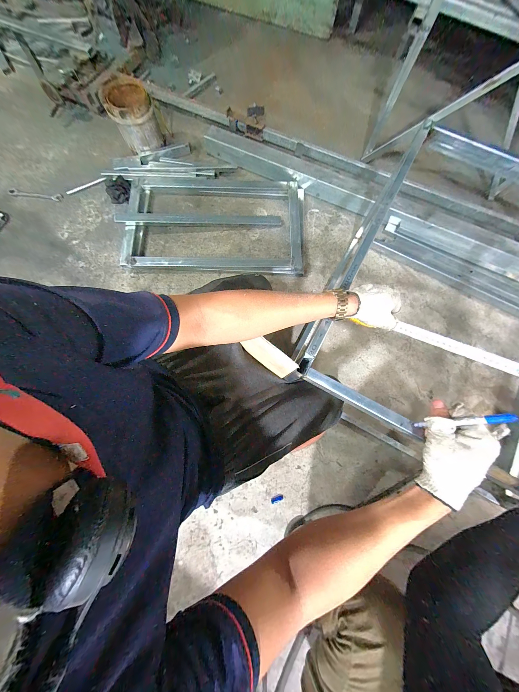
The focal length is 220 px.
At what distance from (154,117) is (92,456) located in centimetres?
113.2

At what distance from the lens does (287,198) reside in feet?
2.853

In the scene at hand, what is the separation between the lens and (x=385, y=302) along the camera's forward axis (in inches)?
15.32

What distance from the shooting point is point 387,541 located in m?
0.293

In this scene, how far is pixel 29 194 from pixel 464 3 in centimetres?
151.8

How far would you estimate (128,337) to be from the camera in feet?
0.869

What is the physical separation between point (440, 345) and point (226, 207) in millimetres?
869

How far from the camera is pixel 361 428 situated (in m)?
0.691

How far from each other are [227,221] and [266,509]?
3.370ft

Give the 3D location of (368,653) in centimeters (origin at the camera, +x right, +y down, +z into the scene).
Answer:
(15.7, 44.1, 31.3)

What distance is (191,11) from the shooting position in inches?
41.09

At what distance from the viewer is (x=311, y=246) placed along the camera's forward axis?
0.857 metres

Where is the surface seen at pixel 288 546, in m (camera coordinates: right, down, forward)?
(0.042, 0.296, 0.324)

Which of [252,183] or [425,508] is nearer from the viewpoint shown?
[425,508]

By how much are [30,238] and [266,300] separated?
112.9 centimetres

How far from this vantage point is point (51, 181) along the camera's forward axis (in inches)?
36.04

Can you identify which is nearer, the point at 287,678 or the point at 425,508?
the point at 425,508

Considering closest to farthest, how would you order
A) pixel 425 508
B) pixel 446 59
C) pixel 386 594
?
pixel 425 508 → pixel 386 594 → pixel 446 59

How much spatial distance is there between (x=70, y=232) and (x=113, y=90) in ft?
2.037

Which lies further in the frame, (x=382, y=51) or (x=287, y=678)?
(x=382, y=51)

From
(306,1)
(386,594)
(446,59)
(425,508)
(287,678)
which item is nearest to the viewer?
(425,508)

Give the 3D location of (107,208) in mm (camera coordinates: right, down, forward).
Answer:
(-611, -554, 881)

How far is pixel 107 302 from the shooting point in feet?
0.804
